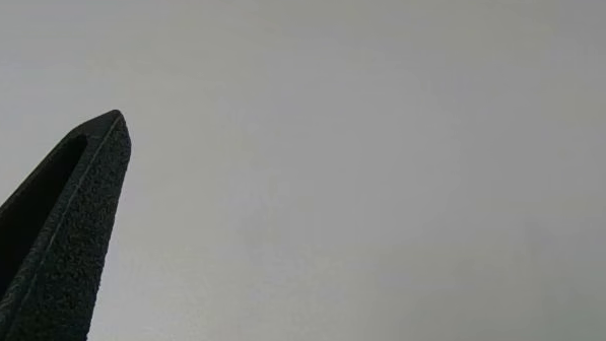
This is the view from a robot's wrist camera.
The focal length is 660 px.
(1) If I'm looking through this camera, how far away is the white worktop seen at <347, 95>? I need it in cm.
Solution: Approx. 31.5 centimeters.
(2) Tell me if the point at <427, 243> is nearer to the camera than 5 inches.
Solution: No.
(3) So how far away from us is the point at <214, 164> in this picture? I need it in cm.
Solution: Approx. 28.7 centimeters.
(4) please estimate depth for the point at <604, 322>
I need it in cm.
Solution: Approx. 23.4 centimeters.
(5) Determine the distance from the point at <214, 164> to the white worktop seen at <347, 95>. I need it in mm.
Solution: Approx. 74 millimeters.
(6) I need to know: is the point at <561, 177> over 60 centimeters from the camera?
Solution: No.
